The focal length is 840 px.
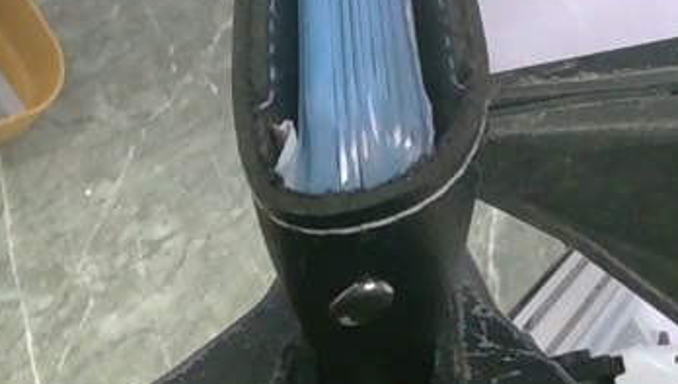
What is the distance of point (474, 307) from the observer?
0.347ft

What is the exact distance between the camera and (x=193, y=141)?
59.3 centimetres

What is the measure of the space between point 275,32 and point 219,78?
554 mm

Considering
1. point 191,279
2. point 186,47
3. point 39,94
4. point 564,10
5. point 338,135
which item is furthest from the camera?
point 564,10

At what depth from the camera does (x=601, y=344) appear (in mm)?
777

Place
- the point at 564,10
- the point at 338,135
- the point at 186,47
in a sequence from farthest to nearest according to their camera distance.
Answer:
the point at 564,10
the point at 186,47
the point at 338,135

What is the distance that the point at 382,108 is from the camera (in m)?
0.079

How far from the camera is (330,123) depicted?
7.7 centimetres

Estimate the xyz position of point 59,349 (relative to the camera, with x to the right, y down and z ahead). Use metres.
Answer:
(-0.153, 0.087, 0.492)

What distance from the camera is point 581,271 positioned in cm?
79.8

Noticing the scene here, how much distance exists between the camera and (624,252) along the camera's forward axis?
0.442 feet

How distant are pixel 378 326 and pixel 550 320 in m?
0.693

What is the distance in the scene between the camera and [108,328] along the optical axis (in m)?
0.511

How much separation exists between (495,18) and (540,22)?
1.93 inches

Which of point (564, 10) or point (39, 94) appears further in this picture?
point (564, 10)

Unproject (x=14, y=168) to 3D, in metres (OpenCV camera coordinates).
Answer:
(-0.187, -0.014, 0.514)

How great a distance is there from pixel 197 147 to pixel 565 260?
1.257 ft

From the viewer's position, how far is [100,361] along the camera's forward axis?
503 millimetres

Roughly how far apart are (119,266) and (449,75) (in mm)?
475

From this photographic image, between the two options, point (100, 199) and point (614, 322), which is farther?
point (614, 322)

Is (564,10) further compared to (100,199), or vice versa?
(564,10)

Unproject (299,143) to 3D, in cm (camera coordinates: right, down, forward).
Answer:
(-0.3, -0.4, 7.7)

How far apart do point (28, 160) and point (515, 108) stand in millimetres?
450
